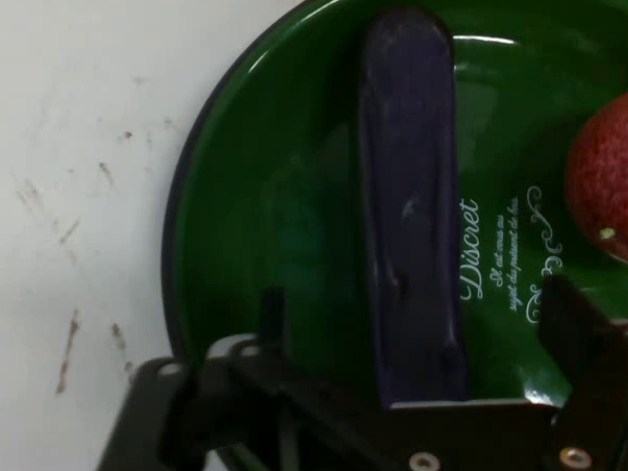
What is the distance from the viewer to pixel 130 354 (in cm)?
22.6

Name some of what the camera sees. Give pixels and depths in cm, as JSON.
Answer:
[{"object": "eggplant", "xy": [412, 200], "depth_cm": 20.9}]

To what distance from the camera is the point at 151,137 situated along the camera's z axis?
24.3 centimetres

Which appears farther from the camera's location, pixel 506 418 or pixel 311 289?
pixel 311 289

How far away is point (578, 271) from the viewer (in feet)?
0.802

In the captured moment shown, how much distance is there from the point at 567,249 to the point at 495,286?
1.25 inches

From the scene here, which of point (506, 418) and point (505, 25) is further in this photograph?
point (505, 25)

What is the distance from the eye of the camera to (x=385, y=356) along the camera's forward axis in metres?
0.205

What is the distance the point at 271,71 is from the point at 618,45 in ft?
0.443

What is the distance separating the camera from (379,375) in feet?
0.676

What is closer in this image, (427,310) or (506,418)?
(506,418)

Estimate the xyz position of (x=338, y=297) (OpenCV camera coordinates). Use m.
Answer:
(0.009, 0.023, 0.232)

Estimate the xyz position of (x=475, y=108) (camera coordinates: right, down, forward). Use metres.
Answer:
(0.065, -0.051, 0.254)

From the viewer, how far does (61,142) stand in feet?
0.788

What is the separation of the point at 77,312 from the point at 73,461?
5.1 centimetres

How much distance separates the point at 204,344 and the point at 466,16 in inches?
6.22

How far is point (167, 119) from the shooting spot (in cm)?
24.5

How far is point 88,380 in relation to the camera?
224mm
